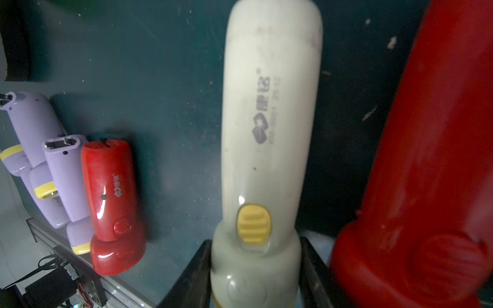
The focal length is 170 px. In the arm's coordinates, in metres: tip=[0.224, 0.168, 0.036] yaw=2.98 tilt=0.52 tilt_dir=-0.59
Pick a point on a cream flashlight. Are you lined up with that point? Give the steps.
Cream flashlight: at (269, 120)
Where the gripper would land: (253, 248)
Gap right in the picture: about 0.013 m
Gap up in the picture: about 0.068 m
Picture right, in the arm's axes = (cos(yaw), sin(yaw)) = (cos(2.98), sin(2.98)) = (-0.987, 0.161)
Picture up, in the arm's axes = (-sin(yaw), cos(yaw)) = (-0.161, -0.987)
Move = gap right * picture right + gap up * picture up = 0.013 * (-0.987, 0.161) + 0.068 * (-0.161, -0.987) = (-0.024, -0.065) m
New position = tip + move = (0.224, 0.168) + (-0.024, -0.065) = (0.200, 0.103) m
Distance to move = sqrt((-0.024)^2 + (-0.065)^2) = 0.069 m
Lined up (within 0.02 m)? 0.069 >= 0.02, so no
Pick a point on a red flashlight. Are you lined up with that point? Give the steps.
Red flashlight: at (427, 186)
Where the gripper would land: (253, 248)
Gap right in the picture: about 0.058 m
Gap up in the picture: about 0.052 m
Picture right, in the arm's axes = (cos(yaw), sin(yaw)) = (cos(2.98), sin(2.98)) = (-0.987, 0.161)
Picture up, in the arm's axes = (-sin(yaw), cos(yaw)) = (-0.161, -0.987)
Move = gap right * picture right + gap up * picture up = 0.058 * (-0.987, 0.161) + 0.052 * (-0.161, -0.987) = (-0.066, -0.042) m
New position = tip + move = (0.224, 0.168) + (-0.066, -0.042) = (0.158, 0.126) m
Distance to move = sqrt((-0.066)^2 + (-0.042)^2) = 0.078 m
Lined up (within 0.02 m)? 0.078 >= 0.02, so no
